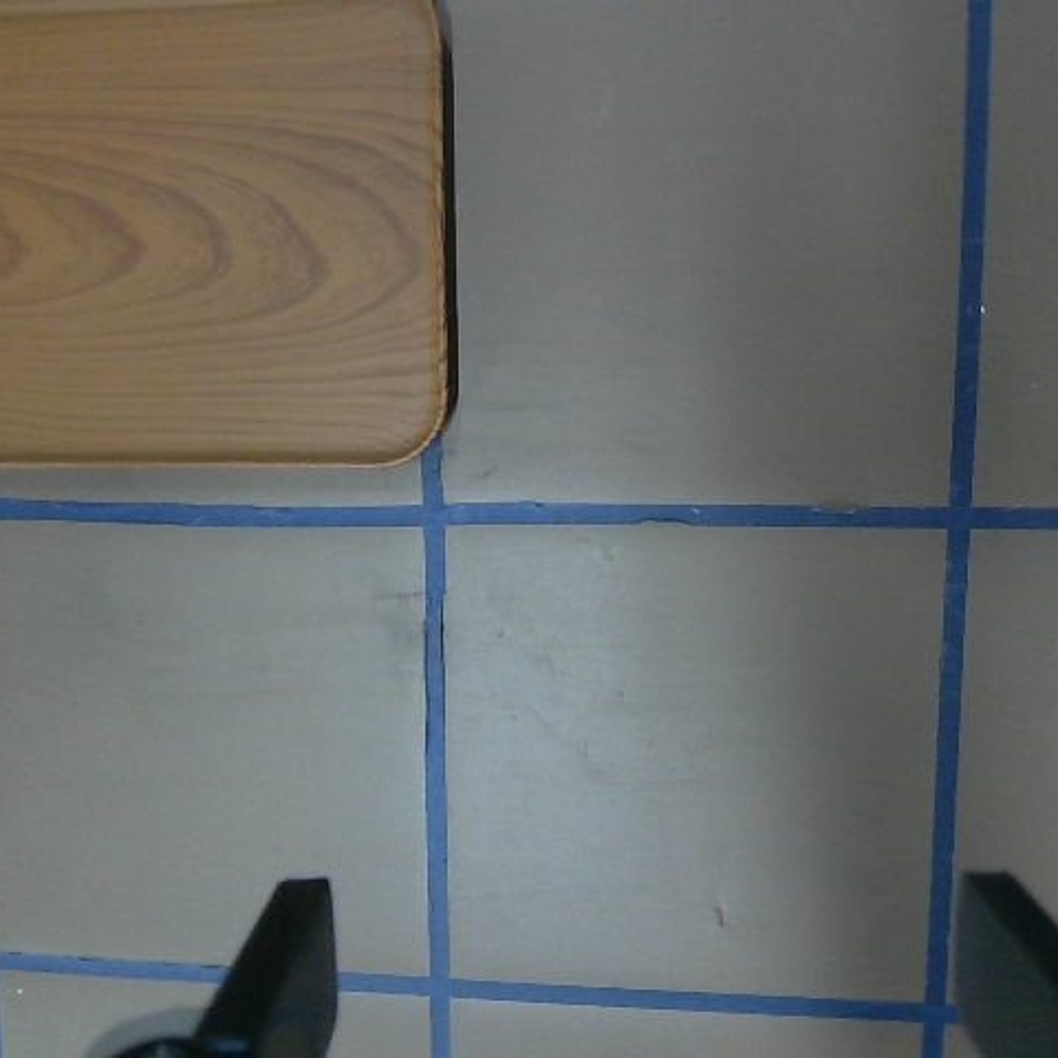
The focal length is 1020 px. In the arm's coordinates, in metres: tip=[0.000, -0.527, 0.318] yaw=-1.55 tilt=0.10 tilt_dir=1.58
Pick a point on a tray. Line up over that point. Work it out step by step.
Tray: pixel (148, 225)
Going straight down, the gripper lands at: (657, 583)
Offset right in the picture ≈ -0.237 m
Offset up in the picture ≈ 0.169 m
Picture right, in the arm's axes = (cos(yaw), sin(yaw)) = (cos(-1.55), sin(-1.55)) = (0.021, -1.000)
Picture up, in the arm's axes = (-sin(yaw), cos(yaw)) = (1.000, 0.021)
Move = offset right × picture right + offset up × picture up = -0.237 × (0.021, -1.000) + 0.169 × (1.000, 0.021) = (0.164, 0.241) m
Target = tip + move = (0.000, -0.527) + (0.164, 0.241) = (0.164, -0.286) m
Distance to move = √(0.164² + 0.241²) = 0.292 m
Lined up already (within 0.02 m)? 0.292 ≥ 0.02, so no
